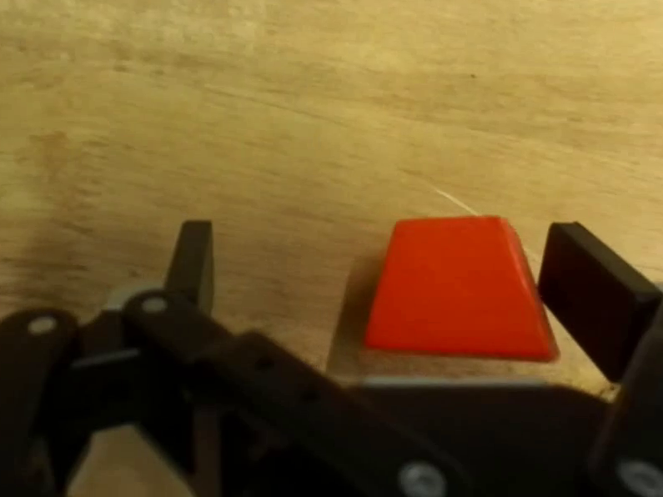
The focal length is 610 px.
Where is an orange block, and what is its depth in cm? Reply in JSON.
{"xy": [458, 302], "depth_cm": 14.1}
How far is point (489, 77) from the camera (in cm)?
18.2
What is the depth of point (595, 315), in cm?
13.7
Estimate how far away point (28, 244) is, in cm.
15.5
